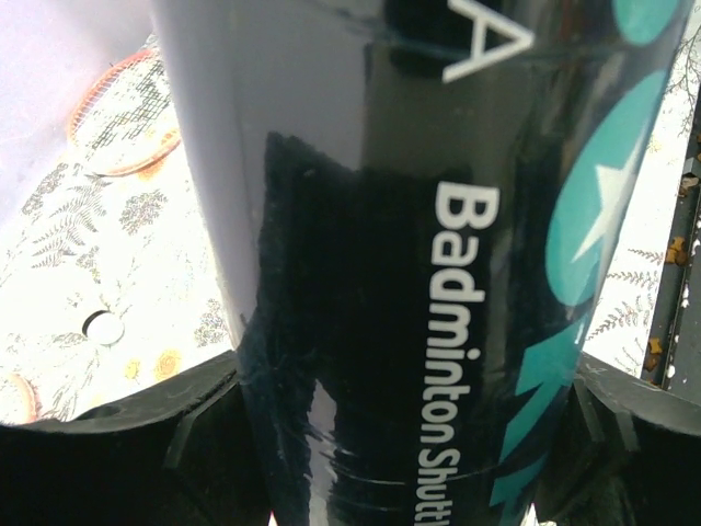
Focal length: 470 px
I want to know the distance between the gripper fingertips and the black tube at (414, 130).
0.106 m
